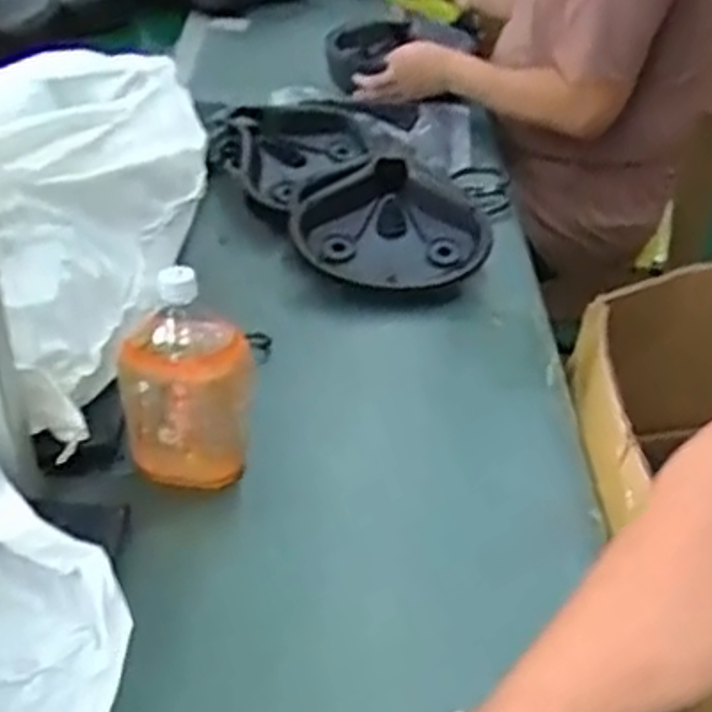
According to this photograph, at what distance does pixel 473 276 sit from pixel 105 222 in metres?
0.43

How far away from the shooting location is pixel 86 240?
1.02 m

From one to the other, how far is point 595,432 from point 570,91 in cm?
71.4

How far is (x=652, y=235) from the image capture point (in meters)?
1.78

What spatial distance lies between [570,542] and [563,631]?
582 millimetres

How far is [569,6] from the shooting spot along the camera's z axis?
4.880 ft

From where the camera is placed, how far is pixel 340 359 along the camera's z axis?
112.7cm

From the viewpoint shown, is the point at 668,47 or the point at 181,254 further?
the point at 668,47

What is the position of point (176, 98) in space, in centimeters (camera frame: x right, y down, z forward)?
(-22.4, -32.2, 129.1)

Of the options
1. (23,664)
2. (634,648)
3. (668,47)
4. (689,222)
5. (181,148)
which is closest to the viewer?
(634,648)

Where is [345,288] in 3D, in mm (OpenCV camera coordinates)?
(-13, -81, 1234)

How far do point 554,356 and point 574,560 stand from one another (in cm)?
22.3

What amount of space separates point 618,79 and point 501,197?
277 mm

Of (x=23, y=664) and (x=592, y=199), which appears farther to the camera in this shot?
(x=592, y=199)

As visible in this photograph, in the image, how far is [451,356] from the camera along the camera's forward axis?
1143mm

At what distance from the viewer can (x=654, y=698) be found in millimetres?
472

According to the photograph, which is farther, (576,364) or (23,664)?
(576,364)

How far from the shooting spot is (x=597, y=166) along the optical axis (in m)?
1.60

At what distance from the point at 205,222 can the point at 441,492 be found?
47.8 cm

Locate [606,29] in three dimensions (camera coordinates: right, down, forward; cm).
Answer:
(36.3, -47.3, 147.0)

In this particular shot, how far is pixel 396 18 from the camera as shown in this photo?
194.4 centimetres

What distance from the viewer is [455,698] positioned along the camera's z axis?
3.298 ft

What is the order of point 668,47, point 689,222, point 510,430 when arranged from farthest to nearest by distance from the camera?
1. point 689,222
2. point 668,47
3. point 510,430
